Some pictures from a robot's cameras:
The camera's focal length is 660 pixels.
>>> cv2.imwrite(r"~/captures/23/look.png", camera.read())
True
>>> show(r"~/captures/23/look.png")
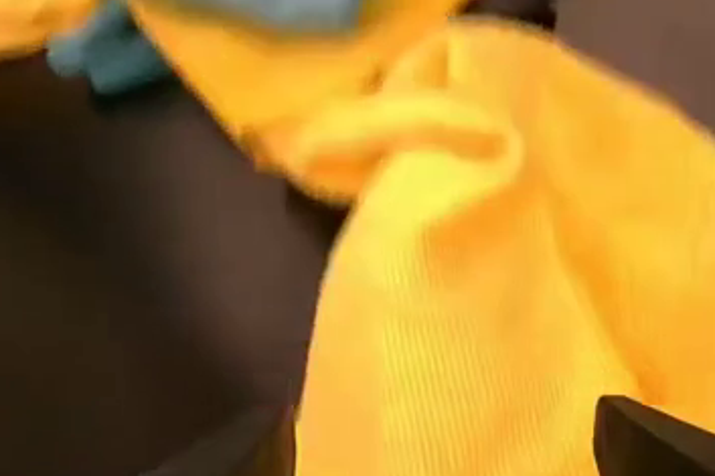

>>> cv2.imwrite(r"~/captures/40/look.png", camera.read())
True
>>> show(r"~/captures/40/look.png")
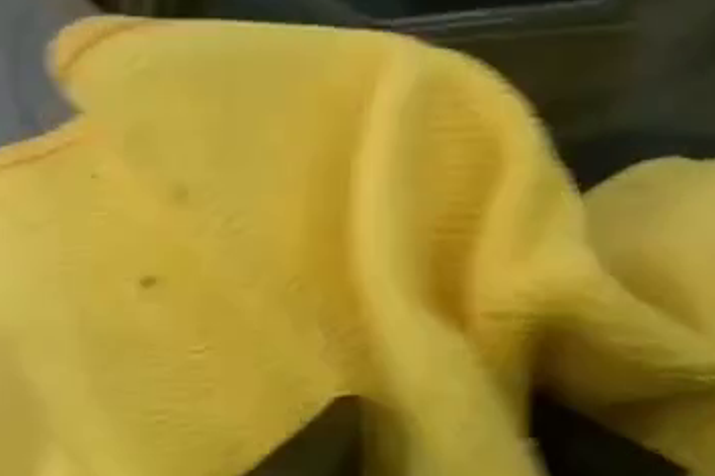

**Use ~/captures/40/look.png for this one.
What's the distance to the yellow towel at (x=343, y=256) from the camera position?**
~4.0 inches

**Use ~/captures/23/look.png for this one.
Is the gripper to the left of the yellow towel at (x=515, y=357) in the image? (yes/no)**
yes

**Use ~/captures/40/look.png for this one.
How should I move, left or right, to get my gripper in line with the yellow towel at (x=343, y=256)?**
left

